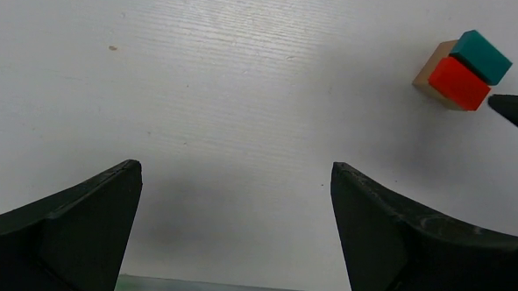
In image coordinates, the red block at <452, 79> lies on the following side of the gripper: right.
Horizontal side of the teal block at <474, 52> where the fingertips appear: left
